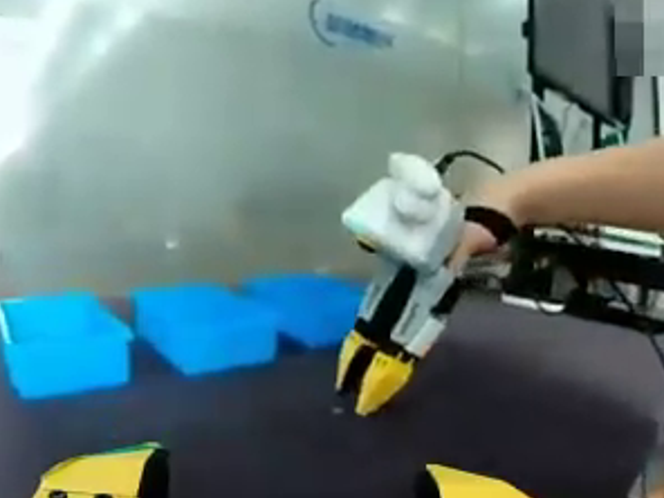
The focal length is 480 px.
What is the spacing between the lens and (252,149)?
828 mm

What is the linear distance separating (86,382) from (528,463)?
0.384 meters

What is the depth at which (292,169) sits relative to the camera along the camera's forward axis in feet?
2.904

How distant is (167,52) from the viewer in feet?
2.308

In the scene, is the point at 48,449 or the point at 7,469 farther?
the point at 48,449

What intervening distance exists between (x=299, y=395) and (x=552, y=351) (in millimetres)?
383

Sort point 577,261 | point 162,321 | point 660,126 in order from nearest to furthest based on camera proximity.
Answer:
point 162,321 → point 577,261 → point 660,126

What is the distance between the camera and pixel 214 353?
46.3cm

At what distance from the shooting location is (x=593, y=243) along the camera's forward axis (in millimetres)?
811

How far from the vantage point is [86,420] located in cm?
35.5

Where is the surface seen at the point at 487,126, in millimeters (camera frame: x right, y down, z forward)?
(437, -340, 1251)

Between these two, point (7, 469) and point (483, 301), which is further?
point (483, 301)

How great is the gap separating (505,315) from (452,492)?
2.573 ft

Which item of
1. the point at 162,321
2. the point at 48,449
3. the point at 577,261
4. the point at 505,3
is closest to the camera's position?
the point at 48,449

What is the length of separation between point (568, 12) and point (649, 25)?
1900 mm

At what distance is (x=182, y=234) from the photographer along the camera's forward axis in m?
0.768

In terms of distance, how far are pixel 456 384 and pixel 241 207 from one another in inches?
19.51

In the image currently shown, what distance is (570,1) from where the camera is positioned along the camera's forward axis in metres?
0.793

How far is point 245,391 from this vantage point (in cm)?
46.1

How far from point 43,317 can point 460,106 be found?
1.063m

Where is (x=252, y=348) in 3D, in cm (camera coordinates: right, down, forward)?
(-8.4, 10.6, 49.2)

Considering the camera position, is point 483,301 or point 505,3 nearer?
point 483,301

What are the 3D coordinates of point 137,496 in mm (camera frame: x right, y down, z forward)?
(-38, 50, 80)
